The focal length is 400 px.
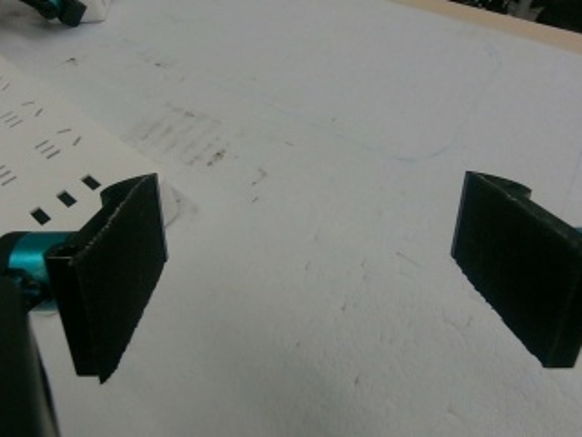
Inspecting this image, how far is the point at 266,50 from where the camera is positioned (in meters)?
0.329

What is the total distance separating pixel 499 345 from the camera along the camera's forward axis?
0.577ft

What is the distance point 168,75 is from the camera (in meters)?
0.307

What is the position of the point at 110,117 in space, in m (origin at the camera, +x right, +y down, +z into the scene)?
(-0.128, -0.071, 0.274)

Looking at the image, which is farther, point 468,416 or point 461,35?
point 461,35

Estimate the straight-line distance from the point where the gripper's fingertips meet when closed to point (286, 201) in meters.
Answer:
0.116

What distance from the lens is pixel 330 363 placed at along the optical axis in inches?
6.70

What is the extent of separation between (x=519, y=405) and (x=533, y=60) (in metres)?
0.274

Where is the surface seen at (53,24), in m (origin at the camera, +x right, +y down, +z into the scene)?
(-0.223, -0.182, 0.360)

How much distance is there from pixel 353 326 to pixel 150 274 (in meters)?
0.109

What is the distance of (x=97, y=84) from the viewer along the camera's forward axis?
0.299m

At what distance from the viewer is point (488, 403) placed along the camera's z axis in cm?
16.1

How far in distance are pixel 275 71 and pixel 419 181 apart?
147 millimetres

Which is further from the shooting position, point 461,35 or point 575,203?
point 461,35

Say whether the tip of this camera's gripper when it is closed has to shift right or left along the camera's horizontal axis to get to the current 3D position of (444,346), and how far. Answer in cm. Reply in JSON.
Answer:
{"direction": "right", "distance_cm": 6.2}

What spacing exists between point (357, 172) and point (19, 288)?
20.0 cm

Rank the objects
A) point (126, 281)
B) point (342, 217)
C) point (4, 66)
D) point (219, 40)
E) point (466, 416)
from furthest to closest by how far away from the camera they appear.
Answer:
point (219, 40) > point (4, 66) > point (342, 217) > point (466, 416) > point (126, 281)

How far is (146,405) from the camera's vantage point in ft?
0.522

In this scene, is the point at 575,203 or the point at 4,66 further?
the point at 4,66

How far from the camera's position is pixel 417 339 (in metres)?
0.177

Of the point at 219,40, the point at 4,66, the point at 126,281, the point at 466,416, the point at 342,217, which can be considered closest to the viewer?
the point at 126,281

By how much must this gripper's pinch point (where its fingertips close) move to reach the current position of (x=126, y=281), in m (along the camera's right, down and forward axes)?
(-0.042, 0.008, -0.026)

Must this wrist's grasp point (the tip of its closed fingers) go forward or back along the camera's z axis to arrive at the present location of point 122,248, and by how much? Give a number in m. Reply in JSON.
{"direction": "back", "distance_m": 0.027}

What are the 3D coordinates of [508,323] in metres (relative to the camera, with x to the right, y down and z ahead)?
(0.050, 0.024, 0.092)

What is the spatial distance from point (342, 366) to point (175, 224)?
0.374 feet

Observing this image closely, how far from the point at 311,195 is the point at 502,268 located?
143 mm

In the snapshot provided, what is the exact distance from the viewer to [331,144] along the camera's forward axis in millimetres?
256
